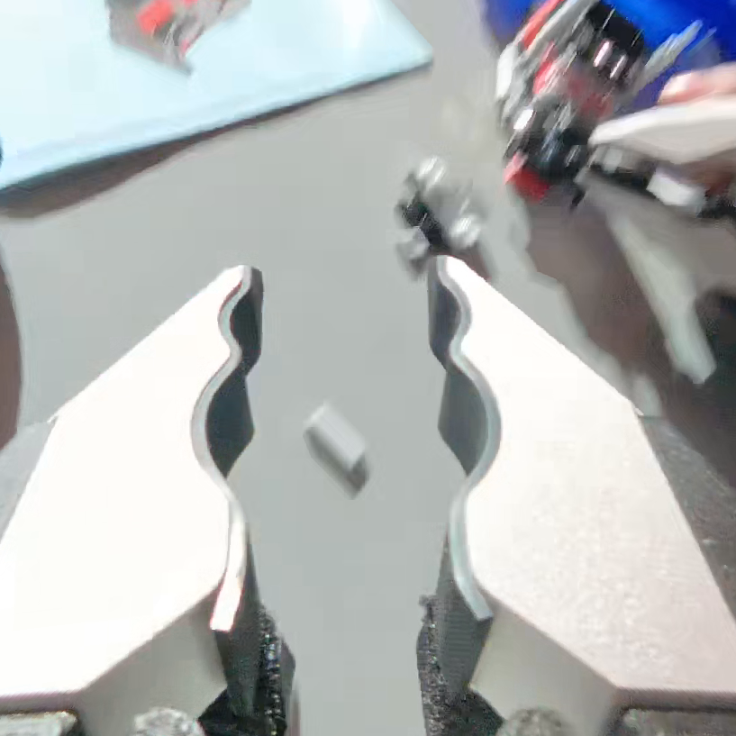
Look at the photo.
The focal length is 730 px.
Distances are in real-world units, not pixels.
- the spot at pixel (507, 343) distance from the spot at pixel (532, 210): 199 millimetres
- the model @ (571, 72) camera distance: 274 millimetres
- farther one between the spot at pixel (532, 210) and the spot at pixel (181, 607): the spot at pixel (532, 210)
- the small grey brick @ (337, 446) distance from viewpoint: 188 millimetres
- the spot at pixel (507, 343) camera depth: 109 millimetres
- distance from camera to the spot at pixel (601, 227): 315 millimetres
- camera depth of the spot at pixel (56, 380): 159 millimetres
